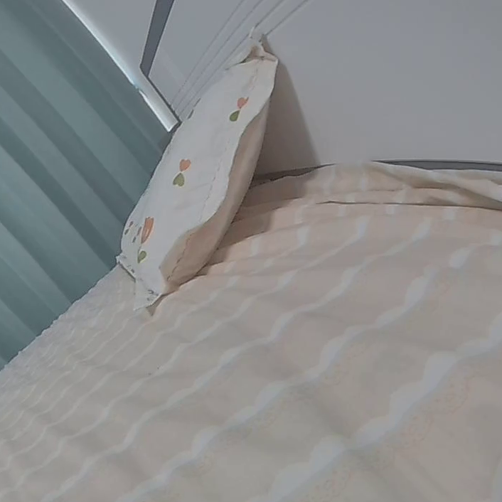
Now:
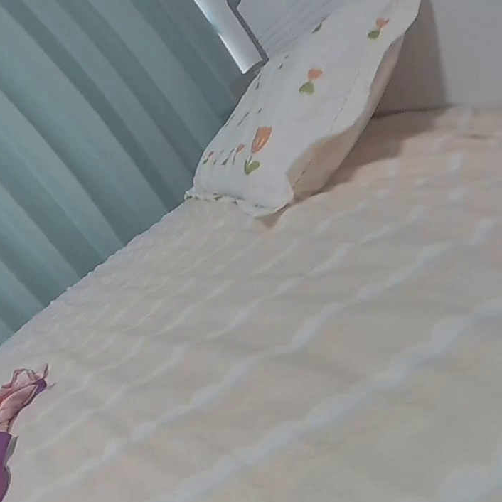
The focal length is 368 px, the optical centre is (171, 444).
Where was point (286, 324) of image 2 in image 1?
[123, 426]
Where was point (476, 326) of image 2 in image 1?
[225, 433]
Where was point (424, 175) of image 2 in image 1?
[270, 257]
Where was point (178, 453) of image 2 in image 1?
out of view
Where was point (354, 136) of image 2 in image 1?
[225, 218]
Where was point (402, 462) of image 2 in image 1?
out of view
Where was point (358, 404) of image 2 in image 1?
[136, 501]
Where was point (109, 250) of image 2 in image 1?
[54, 315]
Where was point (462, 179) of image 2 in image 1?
[295, 262]
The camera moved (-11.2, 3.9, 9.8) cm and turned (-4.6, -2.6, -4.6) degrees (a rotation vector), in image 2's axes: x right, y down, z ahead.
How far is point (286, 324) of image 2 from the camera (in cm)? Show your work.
In image 1: (123, 426)
Lens distortion: too large to triangulate
Depth ≈ 25.9 cm
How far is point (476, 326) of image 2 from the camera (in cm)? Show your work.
In image 1: (225, 433)
Lens distortion: too large to triangulate
Depth ≈ 15.7 cm
